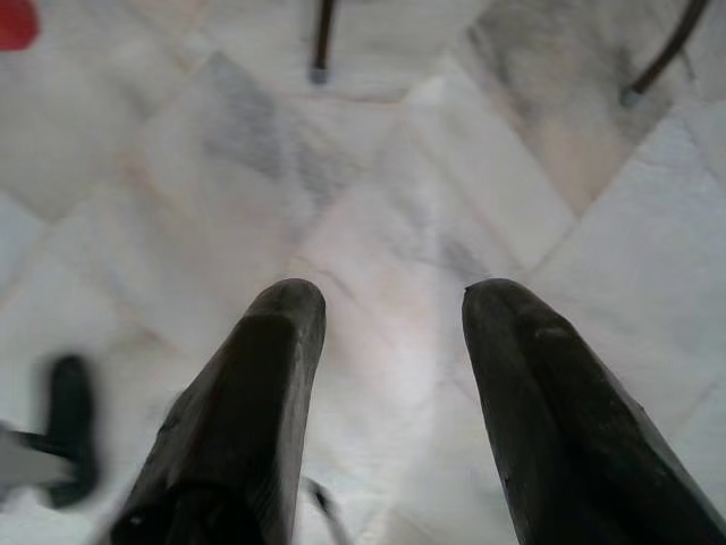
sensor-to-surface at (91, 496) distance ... 62.3cm
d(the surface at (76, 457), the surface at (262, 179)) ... 45.0cm
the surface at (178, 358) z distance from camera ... 63.4cm
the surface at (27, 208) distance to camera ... 62.1cm
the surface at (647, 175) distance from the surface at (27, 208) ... 89.1cm
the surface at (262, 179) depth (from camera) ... 64.9cm
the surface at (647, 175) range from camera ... 69.4cm
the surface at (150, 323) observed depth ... 63.1cm
